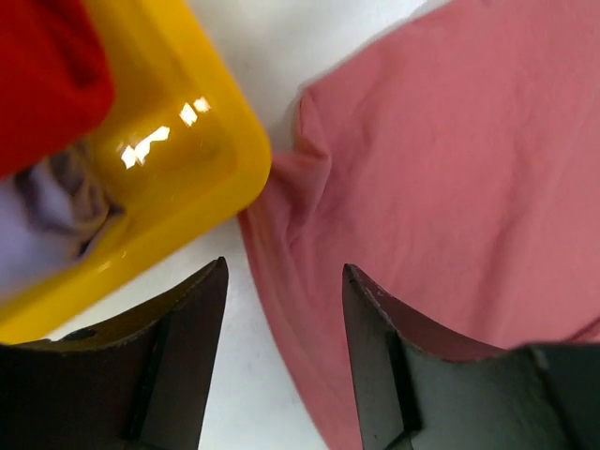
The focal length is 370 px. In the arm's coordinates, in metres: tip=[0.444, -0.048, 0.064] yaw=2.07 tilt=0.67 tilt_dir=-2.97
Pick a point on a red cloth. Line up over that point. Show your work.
Red cloth: at (441, 172)
Spot straight below the gripper: (266, 240)
Gap right in the image ≈ 0.102 m
Gap up in the image ≈ 0.033 m
Image right, in the arm's axes = (cos(yaw), sin(yaw)) = (cos(2.07), sin(2.07)) = (-0.479, 0.878)
Image up, in the arm's axes = (-sin(yaw), cos(yaw)) = (-0.878, -0.479)
Move = gap right · image right + gap up · image up = 0.102 · (-0.479, 0.878) + 0.033 · (-0.878, -0.479) = (-0.078, 0.074) m
New position = tip + move = (0.444, -0.048) + (-0.078, 0.074) = (0.366, 0.026) m
Length of the move = √((-0.078)² + 0.074²) = 0.108 m
Lined up already (within 0.02 m)? 0.108 ≥ 0.02, so no
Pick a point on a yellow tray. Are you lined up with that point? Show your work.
Yellow tray: at (182, 154)
Spot straight below the gripper: (266, 240)
Gap right in the image ≈ -0.039 m
Gap up in the image ≈ 0.045 m
Image right, in the arm's axes = (cos(yaw), sin(yaw)) = (cos(2.07), sin(2.07)) = (-0.479, 0.878)
Image up, in the arm's axes = (-sin(yaw), cos(yaw)) = (-0.878, -0.479)
Move = gap right · image right + gap up · image up = -0.039 · (-0.479, 0.878) + 0.045 · (-0.878, -0.479) = (-0.021, -0.056) m
New position = tip + move = (0.444, -0.048) + (-0.021, -0.056) = (0.423, -0.104) m
Length of the move = √((-0.021)² + (-0.056)²) = 0.060 m
Lined up (within 0.02 m)? 0.060 ≥ 0.02, so no
